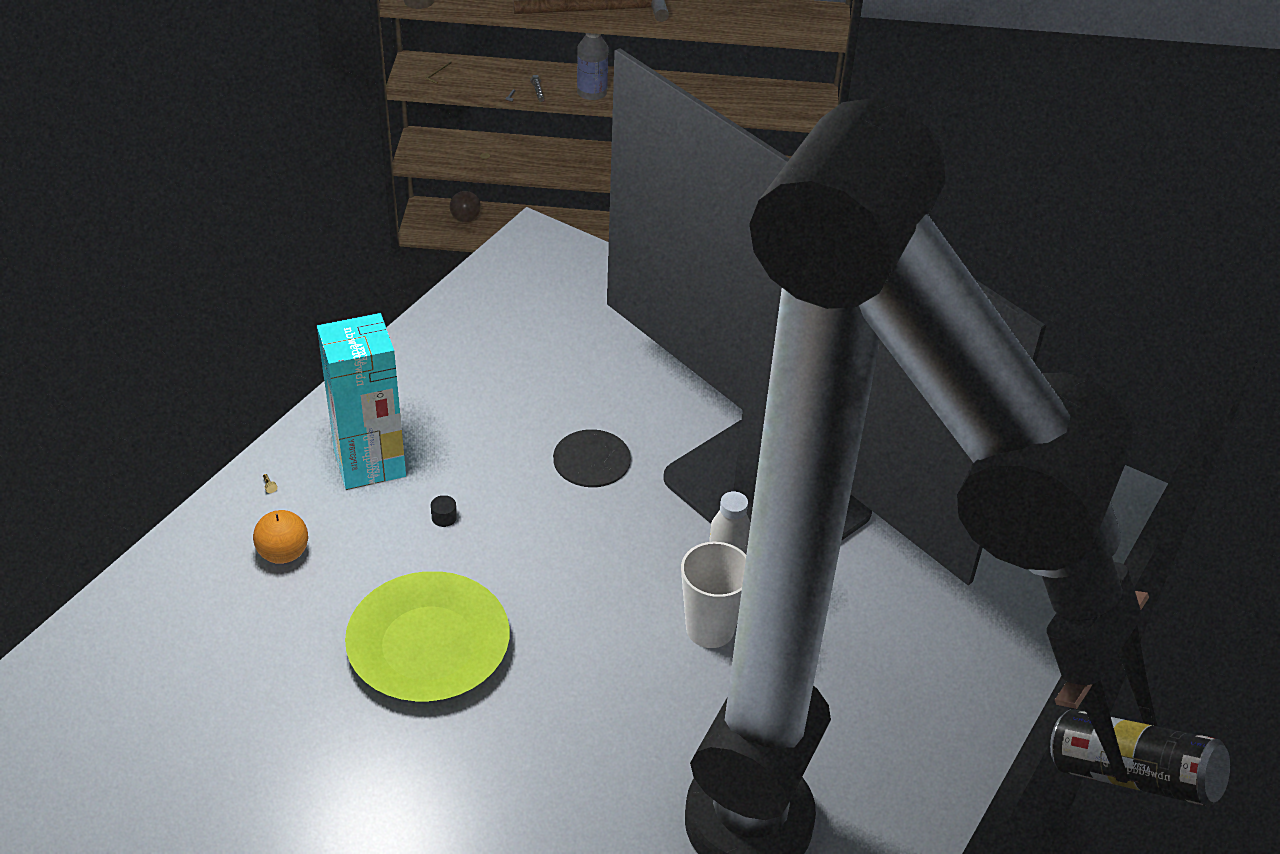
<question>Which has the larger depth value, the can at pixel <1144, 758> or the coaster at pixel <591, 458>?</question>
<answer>the coaster</answer>
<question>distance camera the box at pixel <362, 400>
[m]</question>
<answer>1.86 m</answer>
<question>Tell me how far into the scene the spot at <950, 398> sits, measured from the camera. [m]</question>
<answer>1.12 m</answer>
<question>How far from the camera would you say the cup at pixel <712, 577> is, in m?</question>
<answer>1.81 m</answer>
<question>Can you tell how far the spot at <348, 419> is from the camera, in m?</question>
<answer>1.87 m</answer>
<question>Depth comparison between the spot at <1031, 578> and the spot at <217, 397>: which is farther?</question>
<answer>the spot at <217, 397></answer>
